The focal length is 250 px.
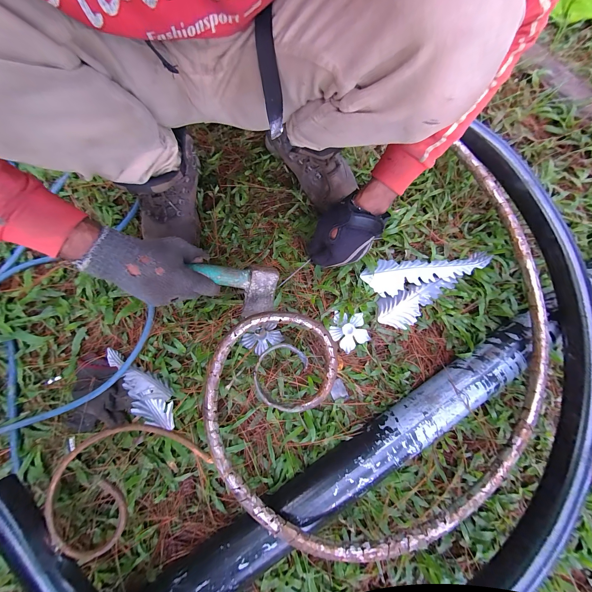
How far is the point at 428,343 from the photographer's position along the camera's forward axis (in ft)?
1.600

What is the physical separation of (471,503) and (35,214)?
0.657 meters

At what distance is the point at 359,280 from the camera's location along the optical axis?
19.45 inches

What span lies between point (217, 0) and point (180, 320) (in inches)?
16.92

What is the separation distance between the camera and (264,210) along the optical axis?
1.783 ft

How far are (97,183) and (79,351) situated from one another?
0.342 meters

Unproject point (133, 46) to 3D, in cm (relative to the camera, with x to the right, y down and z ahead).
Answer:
(-16.0, -24.6, 24.8)

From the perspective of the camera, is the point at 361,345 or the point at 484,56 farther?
the point at 361,345

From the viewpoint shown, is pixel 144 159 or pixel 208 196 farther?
pixel 208 196

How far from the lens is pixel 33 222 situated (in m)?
0.274

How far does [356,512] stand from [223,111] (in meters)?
0.680

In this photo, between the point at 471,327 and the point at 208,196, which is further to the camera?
the point at 208,196

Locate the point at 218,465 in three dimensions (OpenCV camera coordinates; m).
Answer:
(-0.108, 0.237, 0.350)

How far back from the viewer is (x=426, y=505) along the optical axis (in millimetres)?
416

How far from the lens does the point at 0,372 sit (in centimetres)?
44.9

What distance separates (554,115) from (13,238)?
1.057 metres

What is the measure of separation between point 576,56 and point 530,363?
2.706ft

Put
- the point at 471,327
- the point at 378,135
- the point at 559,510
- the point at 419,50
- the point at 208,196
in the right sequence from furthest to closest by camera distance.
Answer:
1. the point at 208,196
2. the point at 471,327
3. the point at 559,510
4. the point at 378,135
5. the point at 419,50

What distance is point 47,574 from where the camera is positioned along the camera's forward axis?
312 millimetres

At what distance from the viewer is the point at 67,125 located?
0.211 metres

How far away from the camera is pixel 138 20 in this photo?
0.648 ft

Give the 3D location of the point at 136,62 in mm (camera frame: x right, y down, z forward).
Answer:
(-162, -237, 256)

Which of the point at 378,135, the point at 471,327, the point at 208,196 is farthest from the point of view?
the point at 208,196
